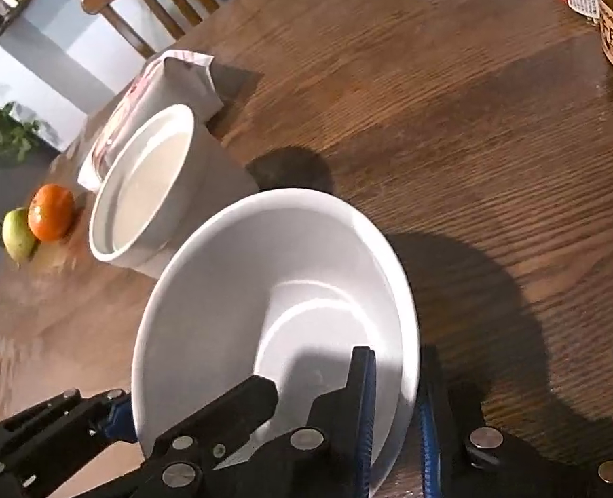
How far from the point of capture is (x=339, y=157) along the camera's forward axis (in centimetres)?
20.8

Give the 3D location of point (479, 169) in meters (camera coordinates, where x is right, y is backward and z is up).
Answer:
(0.070, -0.159, 0.033)

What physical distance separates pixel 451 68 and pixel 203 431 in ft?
0.644

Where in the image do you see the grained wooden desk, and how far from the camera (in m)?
[531,140], 0.149 m

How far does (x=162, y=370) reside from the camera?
157mm

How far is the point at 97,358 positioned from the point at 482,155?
0.927 feet

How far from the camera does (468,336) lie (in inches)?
5.32

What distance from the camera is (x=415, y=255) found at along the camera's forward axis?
16.0 centimetres

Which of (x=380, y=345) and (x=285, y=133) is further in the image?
(x=285, y=133)

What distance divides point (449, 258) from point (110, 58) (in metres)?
1.525

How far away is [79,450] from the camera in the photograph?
0.439 ft

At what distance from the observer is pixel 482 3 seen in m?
0.199

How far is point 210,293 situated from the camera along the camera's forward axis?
16.9 cm

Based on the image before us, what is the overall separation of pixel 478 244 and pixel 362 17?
0.640 feet

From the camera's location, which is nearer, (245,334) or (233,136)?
(245,334)

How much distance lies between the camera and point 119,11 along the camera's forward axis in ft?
3.617

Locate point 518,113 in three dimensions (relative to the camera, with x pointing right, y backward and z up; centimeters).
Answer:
(9.0, -15.8, 6.0)

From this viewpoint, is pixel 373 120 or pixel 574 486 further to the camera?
pixel 373 120
